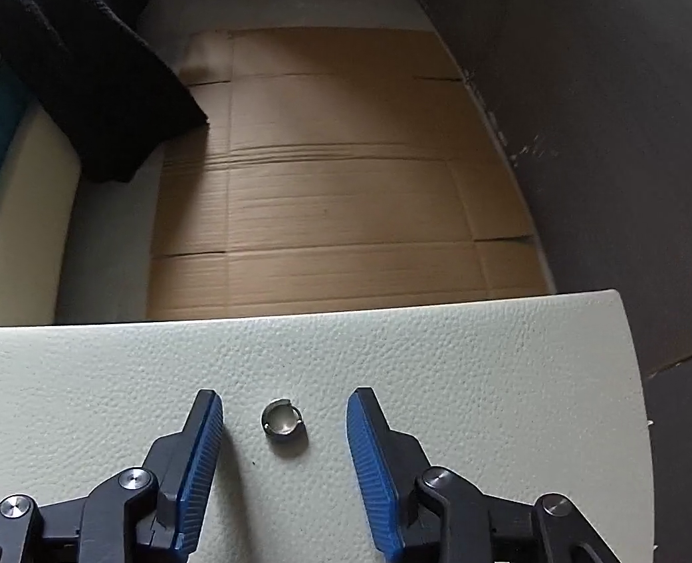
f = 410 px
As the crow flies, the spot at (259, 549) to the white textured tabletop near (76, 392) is 8.2 centimetres.
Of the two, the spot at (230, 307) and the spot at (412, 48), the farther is the spot at (412, 48).
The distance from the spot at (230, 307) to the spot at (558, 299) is 51.9 centimetres.
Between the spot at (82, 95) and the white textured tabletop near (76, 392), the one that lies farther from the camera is the spot at (82, 95).
